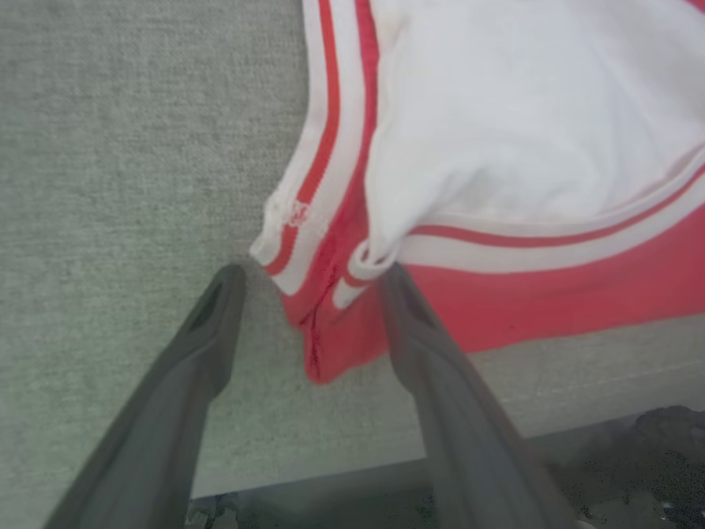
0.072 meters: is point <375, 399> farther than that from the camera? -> Yes
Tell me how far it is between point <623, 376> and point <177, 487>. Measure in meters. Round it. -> Approx. 0.14 meters
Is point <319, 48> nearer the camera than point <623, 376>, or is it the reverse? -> Point <319, 48>
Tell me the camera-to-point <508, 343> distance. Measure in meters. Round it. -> Approx. 0.12 meters
